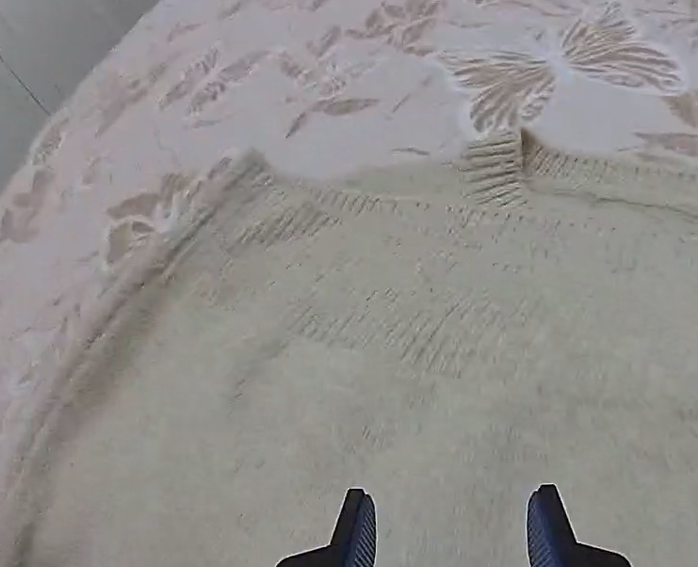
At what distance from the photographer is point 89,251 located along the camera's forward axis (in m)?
0.412

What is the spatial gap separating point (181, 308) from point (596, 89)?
251mm

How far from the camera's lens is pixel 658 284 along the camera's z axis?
198 mm

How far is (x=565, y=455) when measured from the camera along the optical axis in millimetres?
174

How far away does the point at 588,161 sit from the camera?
9.90 inches

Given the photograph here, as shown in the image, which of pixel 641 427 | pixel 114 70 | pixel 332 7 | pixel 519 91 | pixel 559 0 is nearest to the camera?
pixel 641 427

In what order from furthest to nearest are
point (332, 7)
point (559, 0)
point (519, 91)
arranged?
point (332, 7) → point (559, 0) → point (519, 91)

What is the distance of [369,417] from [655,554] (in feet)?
0.363

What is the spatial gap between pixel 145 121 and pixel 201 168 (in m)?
0.151

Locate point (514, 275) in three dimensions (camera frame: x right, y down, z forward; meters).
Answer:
(0.066, -0.004, 0.228)

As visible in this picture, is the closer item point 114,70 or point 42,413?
point 42,413

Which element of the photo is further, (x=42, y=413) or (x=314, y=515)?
(x=42, y=413)

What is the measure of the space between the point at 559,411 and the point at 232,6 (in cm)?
63.1

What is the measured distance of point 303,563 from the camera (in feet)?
0.306

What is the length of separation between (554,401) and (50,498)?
226 millimetres

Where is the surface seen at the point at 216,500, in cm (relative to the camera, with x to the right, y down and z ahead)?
(-5.2, 7.8, 20.3)

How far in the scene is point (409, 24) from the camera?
16.96 inches

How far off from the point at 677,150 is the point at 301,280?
0.191 meters

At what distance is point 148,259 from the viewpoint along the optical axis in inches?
11.70

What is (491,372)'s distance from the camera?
0.204m

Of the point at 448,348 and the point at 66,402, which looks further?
the point at 66,402

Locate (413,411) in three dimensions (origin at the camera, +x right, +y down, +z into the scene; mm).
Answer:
(23, 46, 206)

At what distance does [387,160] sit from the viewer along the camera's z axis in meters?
0.326
